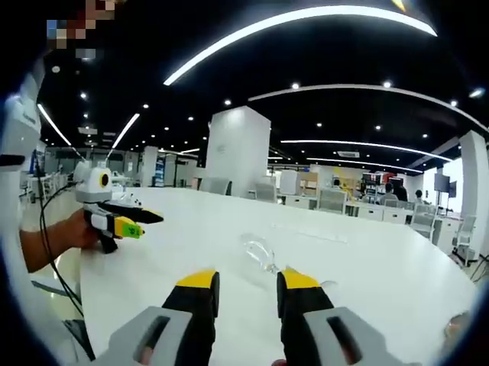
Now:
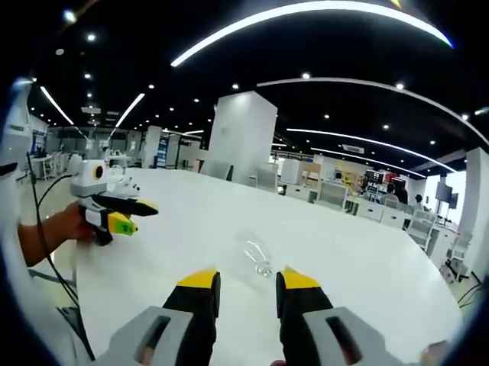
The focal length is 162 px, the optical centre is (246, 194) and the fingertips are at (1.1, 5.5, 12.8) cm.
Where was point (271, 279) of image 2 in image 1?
[274, 277]
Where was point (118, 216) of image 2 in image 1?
[125, 219]
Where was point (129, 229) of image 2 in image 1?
[136, 232]
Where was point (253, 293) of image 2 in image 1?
[256, 290]
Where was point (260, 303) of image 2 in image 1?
[264, 299]
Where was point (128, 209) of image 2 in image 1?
[134, 216]
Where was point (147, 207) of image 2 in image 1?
[153, 215]
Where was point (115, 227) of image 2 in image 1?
[122, 230]
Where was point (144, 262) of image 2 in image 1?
[147, 266]
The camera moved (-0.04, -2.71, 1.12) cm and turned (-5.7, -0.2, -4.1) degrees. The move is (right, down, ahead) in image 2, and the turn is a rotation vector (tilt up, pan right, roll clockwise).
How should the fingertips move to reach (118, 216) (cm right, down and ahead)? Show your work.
Match in image 1: (125, 219)
Lens distortion: too large to triangulate
Depth ≈ 16.4 cm
Right of the camera ≈ -16.9 cm
Down from the camera ≈ 2.9 cm
Offset = (right, down, depth) − fingertips = (-16.9, 2.9, 16.4) − (1.1, 5.5, 12.8) = (-18.0, -2.6, 3.6) cm
If I closed now, would that point be between the fingertips? no
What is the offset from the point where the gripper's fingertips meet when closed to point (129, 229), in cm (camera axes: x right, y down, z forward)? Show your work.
Match in image 1: (136, 232)
Lens distortion: too large to triangulate
Depth ≈ 16.4 cm
Right of the camera ≈ -14.9 cm
Down from the camera ≈ 4.5 cm
Offset = (right, down, depth) − fingertips = (-14.9, 4.5, 16.4) − (1.1, 5.5, 12.8) = (-16.0, -1.0, 3.6) cm
If I closed now, would that point be between the fingertips? no
